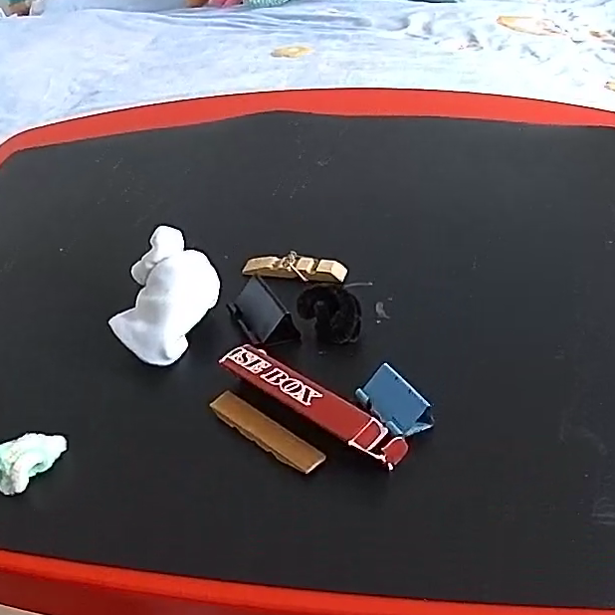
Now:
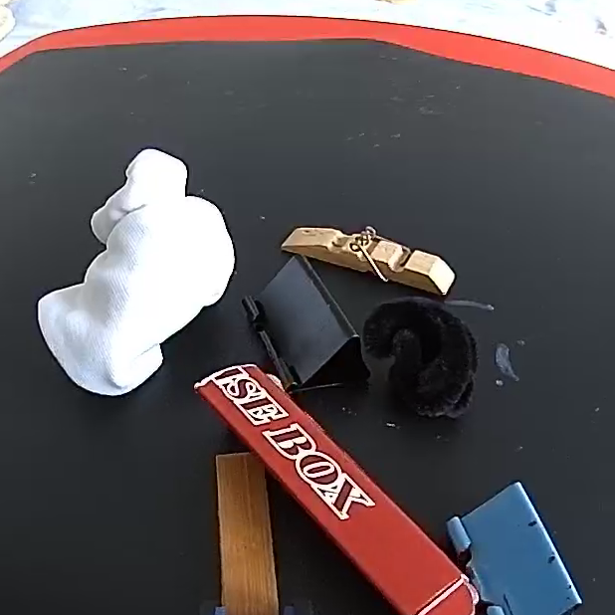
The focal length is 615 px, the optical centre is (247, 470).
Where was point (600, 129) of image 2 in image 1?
[450, 148]
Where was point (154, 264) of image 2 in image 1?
[179, 288]
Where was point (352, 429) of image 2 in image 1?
[300, 361]
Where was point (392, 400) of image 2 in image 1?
[319, 340]
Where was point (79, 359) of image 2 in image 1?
[144, 346]
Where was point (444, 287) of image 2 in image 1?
[341, 277]
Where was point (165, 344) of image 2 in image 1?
[188, 335]
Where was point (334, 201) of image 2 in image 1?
[269, 239]
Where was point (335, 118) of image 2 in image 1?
[261, 181]
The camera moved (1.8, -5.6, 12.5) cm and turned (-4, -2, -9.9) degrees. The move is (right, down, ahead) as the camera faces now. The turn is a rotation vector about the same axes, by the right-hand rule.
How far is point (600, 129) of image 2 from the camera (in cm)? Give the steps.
Match in image 1: (450, 148)
Lens distortion: too large to triangulate
Depth by eye ≈ 25.8 cm
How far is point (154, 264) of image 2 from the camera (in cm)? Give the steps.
Match in image 1: (179, 288)
Lens distortion: too large to triangulate
Depth by eye ≈ 15.5 cm
